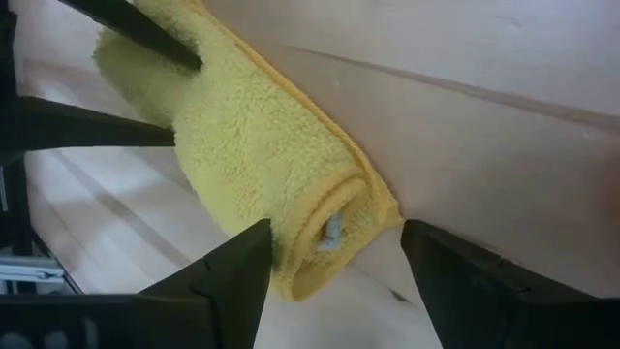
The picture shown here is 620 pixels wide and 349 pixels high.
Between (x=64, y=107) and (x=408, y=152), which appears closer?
(x=408, y=152)

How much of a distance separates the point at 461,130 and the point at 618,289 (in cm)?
5.4

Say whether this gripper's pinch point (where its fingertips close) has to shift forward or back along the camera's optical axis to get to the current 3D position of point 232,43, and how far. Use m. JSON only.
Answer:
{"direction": "forward", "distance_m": 0.022}

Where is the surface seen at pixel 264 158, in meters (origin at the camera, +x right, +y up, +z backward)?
(-0.016, 0.007, -0.117)

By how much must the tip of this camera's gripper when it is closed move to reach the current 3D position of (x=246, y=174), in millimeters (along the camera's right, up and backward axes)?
(-35, 19, -13)

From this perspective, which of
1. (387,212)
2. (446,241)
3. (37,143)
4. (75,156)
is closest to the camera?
(446,241)

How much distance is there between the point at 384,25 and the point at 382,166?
4.5cm

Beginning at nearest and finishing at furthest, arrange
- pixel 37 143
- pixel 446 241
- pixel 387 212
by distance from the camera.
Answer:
pixel 446 241, pixel 387 212, pixel 37 143

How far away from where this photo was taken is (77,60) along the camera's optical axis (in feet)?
0.713

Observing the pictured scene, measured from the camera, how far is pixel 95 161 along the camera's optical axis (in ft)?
0.748

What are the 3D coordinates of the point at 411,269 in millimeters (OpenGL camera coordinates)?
(35, -32, -107)

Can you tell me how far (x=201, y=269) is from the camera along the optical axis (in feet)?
0.225

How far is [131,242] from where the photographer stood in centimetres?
21.4

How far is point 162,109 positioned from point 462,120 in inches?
5.25

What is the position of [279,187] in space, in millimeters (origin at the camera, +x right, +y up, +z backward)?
(-10, -4, -110)

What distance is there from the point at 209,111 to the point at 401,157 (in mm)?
82

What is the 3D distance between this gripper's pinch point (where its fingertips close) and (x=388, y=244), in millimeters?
18

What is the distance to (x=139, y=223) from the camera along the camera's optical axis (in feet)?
0.671

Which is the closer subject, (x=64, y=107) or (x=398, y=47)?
(x=398, y=47)

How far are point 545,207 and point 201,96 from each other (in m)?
0.131

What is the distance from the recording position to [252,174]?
0.394 feet

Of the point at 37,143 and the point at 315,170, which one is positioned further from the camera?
the point at 37,143

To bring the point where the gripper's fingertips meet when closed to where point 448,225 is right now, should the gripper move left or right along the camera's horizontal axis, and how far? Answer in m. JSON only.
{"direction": "right", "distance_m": 0.033}

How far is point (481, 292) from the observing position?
6.7 cm

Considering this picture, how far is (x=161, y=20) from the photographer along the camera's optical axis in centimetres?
14.0

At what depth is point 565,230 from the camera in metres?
0.081

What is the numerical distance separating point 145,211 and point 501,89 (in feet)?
0.646
